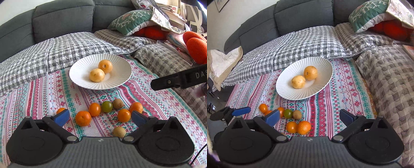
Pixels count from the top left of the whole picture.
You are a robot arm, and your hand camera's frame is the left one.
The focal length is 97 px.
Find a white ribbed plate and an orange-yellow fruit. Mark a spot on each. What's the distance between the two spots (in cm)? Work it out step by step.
White ribbed plate: at (77, 80), depth ~ 29.5 cm
Orange-yellow fruit: at (105, 66), depth ~ 33.0 cm
Gap across the image ~ 10.0 cm
Depth gap = 33.0 - 29.5 = 3.5 cm
Straight-line distance = sqrt(gap across the image**2 + depth gap**2) = sqrt(10.0**2 + 3.5**2) = 10.6 cm
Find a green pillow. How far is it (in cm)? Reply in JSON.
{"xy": [129, 22], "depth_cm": 46.3}
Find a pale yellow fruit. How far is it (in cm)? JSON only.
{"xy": [97, 77], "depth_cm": 29.8}
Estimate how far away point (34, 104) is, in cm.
26.7
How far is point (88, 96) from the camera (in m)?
0.273
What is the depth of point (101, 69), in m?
0.316
